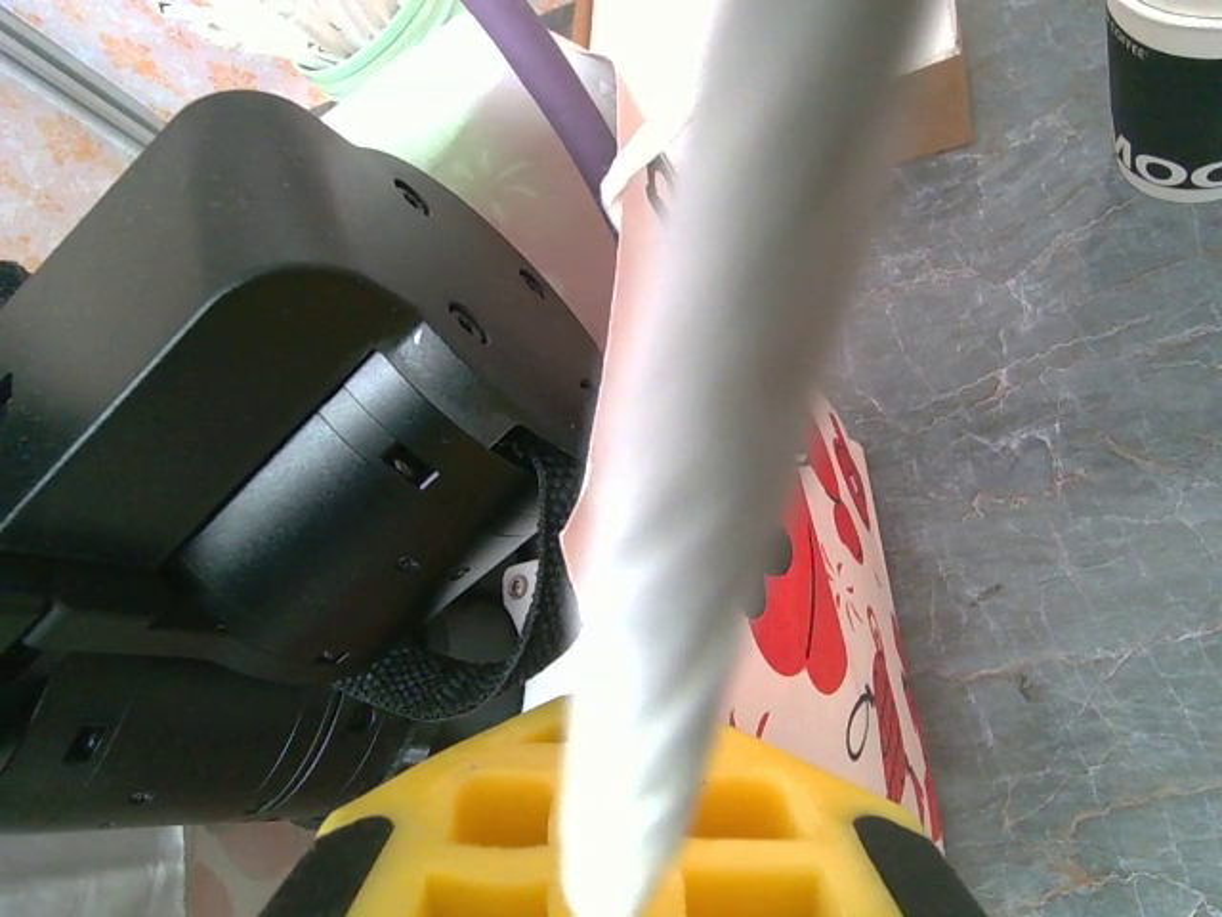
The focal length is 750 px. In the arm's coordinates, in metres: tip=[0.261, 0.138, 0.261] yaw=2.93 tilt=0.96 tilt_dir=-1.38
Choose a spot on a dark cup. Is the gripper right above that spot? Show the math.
Dark cup: at (1165, 96)
Going straight down, the gripper lands at: (934, 754)
Gap right in the image ≈ 0.122 m
Gap up in the image ≈ 0.213 m
Image right, in the arm's axes = (cos(yaw), sin(yaw)) = (cos(2.93), sin(2.93)) = (-0.978, 0.210)
Image up, in the arm's axes = (-sin(yaw), cos(yaw)) = (-0.210, -0.978)
Move = gap right × image right + gap up × image up = 0.122 × (-0.978, 0.210) + 0.213 × (-0.210, -0.978) = (-0.164, -0.183) m
New position = tip + move = (0.261, 0.138) + (-0.164, -0.183) = (0.097, -0.045) m
Length of the move = √((-0.164)² + (-0.183)²) = 0.246 m
Lined up (within 0.02 m)? 0.246 ≥ 0.02, so no
